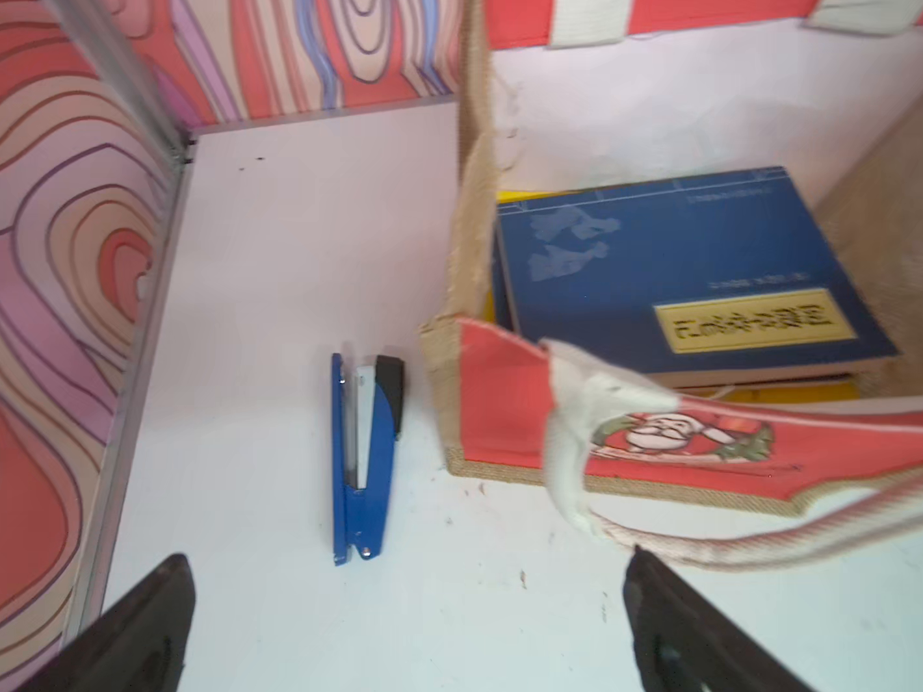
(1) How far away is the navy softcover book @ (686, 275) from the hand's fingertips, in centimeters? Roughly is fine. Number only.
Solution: 25
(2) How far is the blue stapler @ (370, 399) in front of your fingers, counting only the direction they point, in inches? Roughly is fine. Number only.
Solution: 9
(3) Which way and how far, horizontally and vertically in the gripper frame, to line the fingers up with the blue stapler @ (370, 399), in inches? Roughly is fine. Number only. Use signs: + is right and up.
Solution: (-1, -5)
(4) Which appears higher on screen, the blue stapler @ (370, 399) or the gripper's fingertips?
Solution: the blue stapler @ (370, 399)
